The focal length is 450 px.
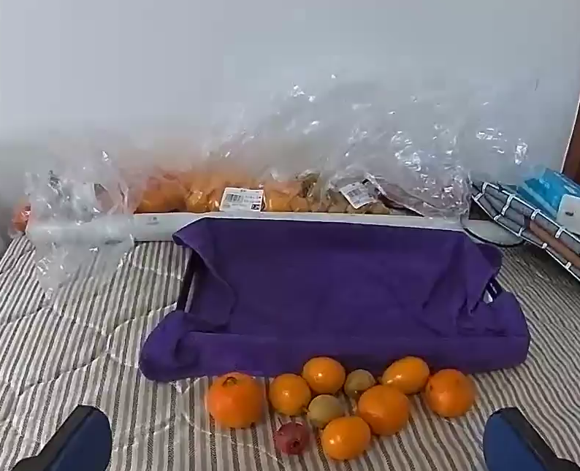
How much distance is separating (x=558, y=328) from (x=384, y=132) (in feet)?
1.178

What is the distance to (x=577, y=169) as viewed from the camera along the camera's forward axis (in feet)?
2.459

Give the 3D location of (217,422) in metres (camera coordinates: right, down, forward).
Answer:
(-0.057, 0.143, 0.323)

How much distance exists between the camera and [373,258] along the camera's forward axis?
1.732ft

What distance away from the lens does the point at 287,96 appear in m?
0.637

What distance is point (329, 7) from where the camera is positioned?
58.7 cm

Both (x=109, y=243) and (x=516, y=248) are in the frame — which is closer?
(x=109, y=243)

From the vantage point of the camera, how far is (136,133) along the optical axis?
0.631m

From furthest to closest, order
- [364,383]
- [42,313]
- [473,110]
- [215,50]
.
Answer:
[215,50]
[473,110]
[42,313]
[364,383]

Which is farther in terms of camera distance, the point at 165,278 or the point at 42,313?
the point at 165,278

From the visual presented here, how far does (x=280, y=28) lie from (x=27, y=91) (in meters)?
0.383

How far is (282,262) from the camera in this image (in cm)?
51.2

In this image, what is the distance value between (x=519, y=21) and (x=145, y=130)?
629 mm

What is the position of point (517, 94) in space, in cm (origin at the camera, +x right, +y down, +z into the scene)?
(39.3, -25.6, 68.9)

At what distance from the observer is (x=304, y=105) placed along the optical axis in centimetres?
63.6

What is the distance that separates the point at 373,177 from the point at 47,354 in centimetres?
45.7

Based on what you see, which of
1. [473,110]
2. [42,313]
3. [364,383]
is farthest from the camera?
[473,110]

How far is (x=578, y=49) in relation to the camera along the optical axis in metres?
0.655

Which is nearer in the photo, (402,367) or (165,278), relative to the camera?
(402,367)

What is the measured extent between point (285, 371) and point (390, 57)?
19.52 inches

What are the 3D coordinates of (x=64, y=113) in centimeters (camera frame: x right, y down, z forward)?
(-33.5, -18.9, 59.6)

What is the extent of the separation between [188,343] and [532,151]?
714 millimetres

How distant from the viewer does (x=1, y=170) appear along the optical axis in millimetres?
614
